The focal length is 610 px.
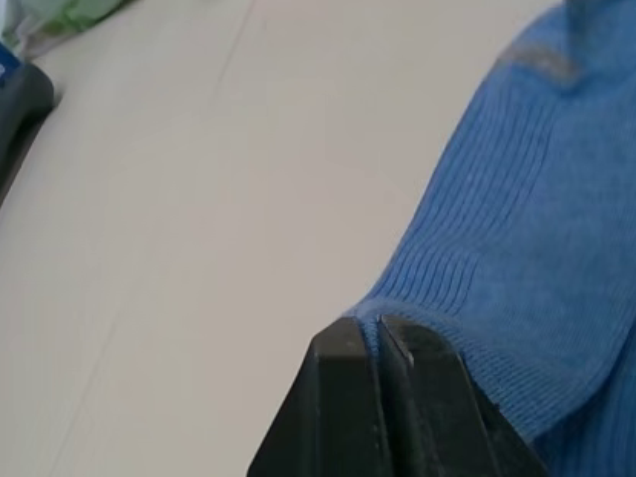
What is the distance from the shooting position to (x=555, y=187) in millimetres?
157

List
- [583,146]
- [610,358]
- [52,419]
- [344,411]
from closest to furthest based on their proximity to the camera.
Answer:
1. [344,411]
2. [610,358]
3. [583,146]
4. [52,419]

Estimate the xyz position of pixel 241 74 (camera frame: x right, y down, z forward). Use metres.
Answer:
(-0.044, -0.093, 0.354)

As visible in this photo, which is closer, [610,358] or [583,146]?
[610,358]

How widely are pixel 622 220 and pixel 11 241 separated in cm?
42.5

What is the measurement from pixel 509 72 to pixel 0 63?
0.527 meters

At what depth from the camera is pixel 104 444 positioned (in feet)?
0.791

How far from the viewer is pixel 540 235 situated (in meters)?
0.150

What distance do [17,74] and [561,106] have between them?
48.3cm

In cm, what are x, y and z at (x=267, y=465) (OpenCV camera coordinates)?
(-0.6, 2.5, 6.5)

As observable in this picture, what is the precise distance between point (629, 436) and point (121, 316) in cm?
22.9

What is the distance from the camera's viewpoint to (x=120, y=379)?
10.20 inches

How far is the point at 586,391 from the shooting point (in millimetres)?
120

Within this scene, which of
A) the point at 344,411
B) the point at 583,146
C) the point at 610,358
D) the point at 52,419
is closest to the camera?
the point at 344,411

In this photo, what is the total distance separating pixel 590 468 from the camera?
0.381 ft

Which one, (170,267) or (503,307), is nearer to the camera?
(503,307)

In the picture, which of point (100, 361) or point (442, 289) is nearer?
point (442, 289)

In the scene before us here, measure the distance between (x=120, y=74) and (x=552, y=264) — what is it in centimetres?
43.5

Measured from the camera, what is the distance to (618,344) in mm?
125

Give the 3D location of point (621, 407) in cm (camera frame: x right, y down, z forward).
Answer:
(6.1, 3.4, 12.0)

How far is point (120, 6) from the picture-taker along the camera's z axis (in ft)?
1.918

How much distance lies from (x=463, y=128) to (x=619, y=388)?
0.285 feet

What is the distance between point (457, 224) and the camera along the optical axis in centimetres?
15.9
